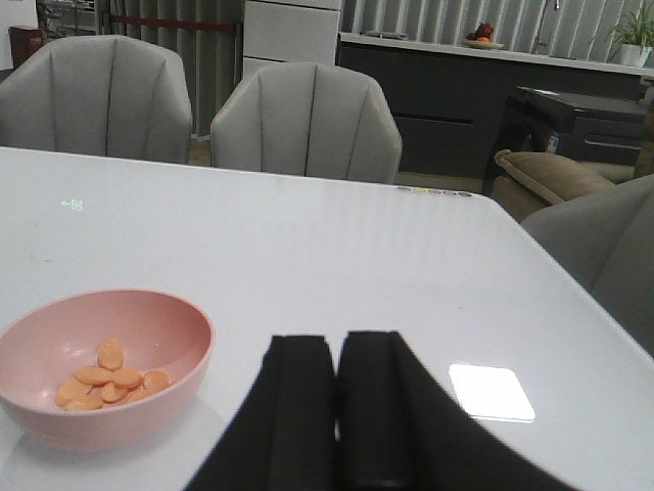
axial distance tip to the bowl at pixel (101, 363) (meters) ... 0.221
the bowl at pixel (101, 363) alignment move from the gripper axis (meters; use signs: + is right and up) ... [-0.170, -0.152]
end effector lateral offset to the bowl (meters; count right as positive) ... -0.170
